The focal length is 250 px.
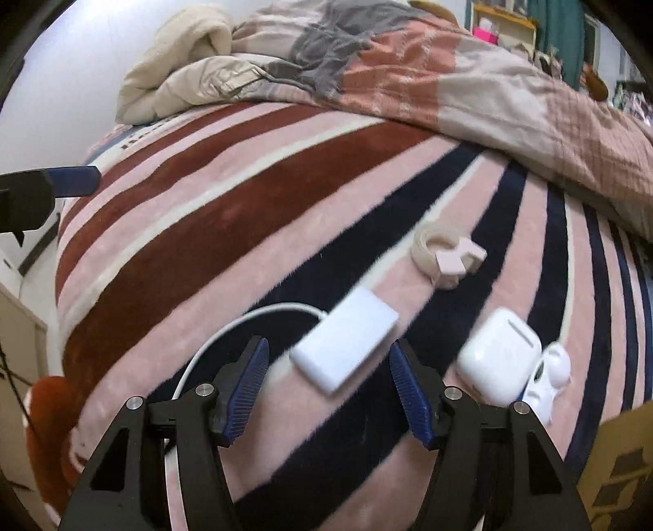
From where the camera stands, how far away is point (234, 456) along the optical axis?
0.09m

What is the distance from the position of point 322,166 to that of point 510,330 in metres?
0.19

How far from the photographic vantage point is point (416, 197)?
7.27 inches

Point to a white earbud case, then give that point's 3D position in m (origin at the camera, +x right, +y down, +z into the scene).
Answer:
[500, 355], at (0.081, 0.036, 0.092)

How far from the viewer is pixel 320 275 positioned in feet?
0.47

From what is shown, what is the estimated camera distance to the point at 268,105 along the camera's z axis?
1.109 feet

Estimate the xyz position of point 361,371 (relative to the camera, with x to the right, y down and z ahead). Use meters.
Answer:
(0.017, 0.044, 0.112)

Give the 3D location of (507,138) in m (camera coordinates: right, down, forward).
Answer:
(0.228, -0.175, 0.216)

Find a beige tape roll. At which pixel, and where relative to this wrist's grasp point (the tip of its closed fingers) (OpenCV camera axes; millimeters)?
[444, 253], offset (67, -50, 2)

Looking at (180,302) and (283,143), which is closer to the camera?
(180,302)

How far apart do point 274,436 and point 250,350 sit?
41 millimetres

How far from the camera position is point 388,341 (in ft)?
0.39

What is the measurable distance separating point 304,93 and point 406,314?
38.6 cm

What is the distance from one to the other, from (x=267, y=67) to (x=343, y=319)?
20.04 inches

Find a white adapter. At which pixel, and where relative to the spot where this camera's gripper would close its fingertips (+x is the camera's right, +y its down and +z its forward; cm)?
(345,347), offset (0.8, -0.6, -2.2)

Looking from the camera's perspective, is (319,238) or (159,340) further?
(319,238)

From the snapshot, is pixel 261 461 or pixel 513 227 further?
pixel 513 227

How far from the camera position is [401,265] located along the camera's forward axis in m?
0.15

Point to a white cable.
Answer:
(222, 331)

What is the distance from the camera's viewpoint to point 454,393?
72 millimetres

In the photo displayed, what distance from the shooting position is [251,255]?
0.497ft
